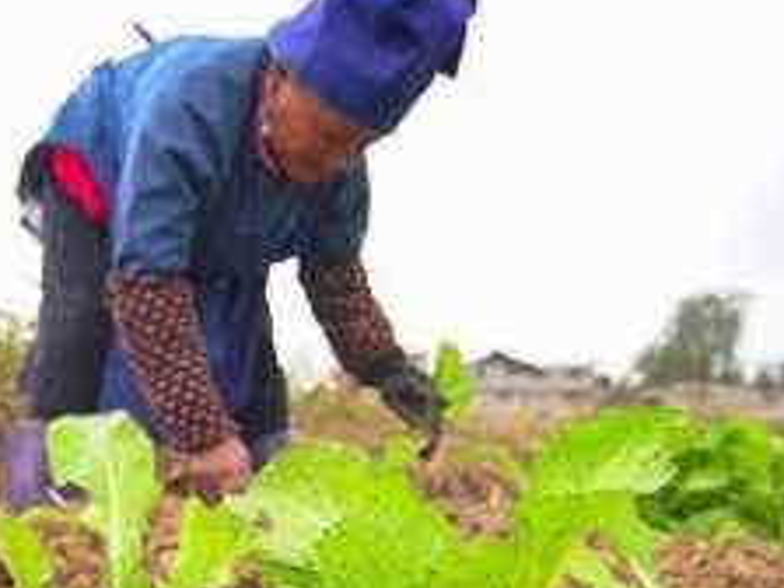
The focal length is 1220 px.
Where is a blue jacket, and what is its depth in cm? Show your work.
Pixel: (201, 194)
Opposite edges: (148, 47), (246, 400)
Span in the image = √((246 - 148)² + (400 - 47)²) = 366 px
Actual span ≈ 59.3 cm
Depth = focal length · actual span / span in the image = 1220 · 59.3 / 366 = 197.7 cm
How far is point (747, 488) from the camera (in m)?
1.955
